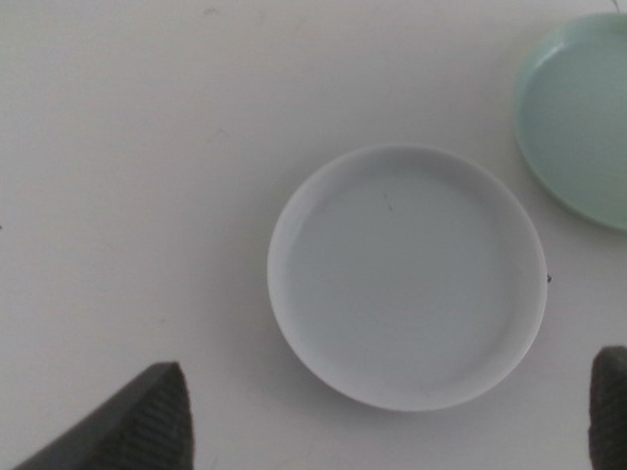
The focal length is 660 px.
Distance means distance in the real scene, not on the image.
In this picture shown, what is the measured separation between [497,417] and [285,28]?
35.9 centimetres

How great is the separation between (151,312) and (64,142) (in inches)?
6.30

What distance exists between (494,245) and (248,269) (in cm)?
17.5

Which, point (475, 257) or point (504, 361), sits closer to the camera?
point (504, 361)

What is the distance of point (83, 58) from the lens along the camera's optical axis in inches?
21.81

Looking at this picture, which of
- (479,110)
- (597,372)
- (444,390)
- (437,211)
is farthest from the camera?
(479,110)

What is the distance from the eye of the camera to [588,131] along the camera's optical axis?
19.66 inches

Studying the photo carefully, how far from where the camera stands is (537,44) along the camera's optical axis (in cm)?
52.7

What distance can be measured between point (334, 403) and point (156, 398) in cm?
33.0

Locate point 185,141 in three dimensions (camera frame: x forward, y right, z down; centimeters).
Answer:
(52.0, -9.8, -7.2)

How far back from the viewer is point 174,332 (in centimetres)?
44.9

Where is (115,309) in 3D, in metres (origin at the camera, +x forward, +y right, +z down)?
(0.459, -0.133, 0.051)

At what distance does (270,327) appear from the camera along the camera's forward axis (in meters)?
0.447

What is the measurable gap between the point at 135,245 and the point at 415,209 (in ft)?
0.664

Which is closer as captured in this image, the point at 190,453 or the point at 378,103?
the point at 190,453

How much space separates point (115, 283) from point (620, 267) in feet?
1.165

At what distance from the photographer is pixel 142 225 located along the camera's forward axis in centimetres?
48.9

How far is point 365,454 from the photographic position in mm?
408

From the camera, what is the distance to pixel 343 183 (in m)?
0.490

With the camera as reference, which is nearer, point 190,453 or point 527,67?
point 190,453

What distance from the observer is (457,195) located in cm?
48.1

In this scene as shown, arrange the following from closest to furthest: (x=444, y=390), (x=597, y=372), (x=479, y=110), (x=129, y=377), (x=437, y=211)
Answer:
(x=597, y=372), (x=444, y=390), (x=129, y=377), (x=437, y=211), (x=479, y=110)

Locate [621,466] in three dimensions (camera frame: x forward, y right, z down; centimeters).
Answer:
(10.3, 5.0, 3.7)
